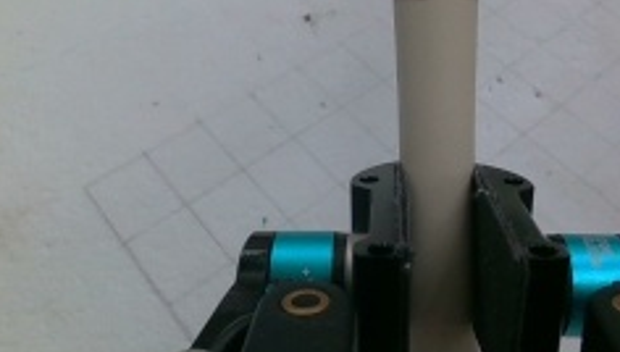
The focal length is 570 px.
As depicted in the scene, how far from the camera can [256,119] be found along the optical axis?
0.190 meters

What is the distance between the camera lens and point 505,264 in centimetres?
7.7

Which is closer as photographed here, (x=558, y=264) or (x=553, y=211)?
(x=558, y=264)

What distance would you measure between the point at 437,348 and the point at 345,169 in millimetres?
89

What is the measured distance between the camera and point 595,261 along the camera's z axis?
73mm

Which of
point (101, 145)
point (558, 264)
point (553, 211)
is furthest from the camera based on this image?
point (101, 145)

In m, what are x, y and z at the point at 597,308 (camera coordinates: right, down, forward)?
(0.035, 0.016, 0.065)

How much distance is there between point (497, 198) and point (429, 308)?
22 mm

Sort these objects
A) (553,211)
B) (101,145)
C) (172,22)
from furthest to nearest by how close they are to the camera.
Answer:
(172,22), (101,145), (553,211)

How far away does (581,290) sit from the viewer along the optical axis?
0.234 feet

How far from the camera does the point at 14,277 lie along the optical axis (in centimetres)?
16.1

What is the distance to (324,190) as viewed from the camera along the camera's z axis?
17.2 centimetres

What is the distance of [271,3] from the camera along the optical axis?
223 millimetres

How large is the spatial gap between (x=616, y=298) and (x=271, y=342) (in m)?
0.042

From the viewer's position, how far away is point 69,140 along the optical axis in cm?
18.7

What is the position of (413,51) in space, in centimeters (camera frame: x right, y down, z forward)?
(1.7, -2.0, 9.1)

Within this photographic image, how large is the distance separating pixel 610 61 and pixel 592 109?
2.7 centimetres

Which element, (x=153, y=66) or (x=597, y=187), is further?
(x=153, y=66)

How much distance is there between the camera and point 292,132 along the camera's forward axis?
0.610ft

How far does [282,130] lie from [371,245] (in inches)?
4.39

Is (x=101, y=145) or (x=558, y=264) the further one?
(x=101, y=145)

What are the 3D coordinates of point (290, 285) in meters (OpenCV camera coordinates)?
(-0.002, 0.014, 0.075)

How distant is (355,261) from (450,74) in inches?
1.36
